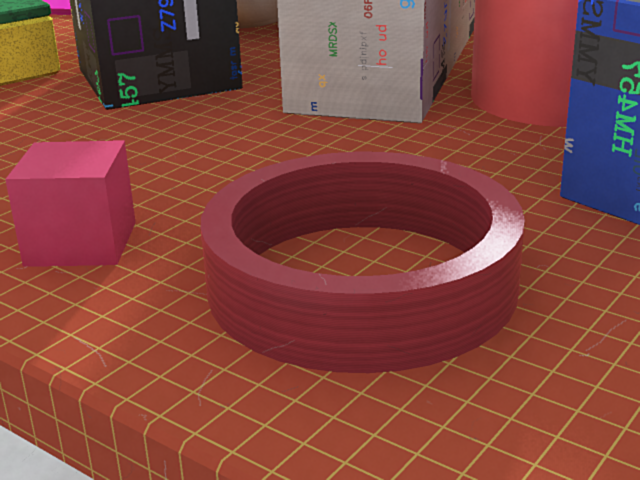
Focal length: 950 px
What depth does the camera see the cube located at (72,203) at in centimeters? 29.3 cm
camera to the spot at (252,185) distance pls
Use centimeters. 29.6 cm
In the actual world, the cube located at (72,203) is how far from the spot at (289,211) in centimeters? 6.9 cm
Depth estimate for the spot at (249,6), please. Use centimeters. 52.4 cm
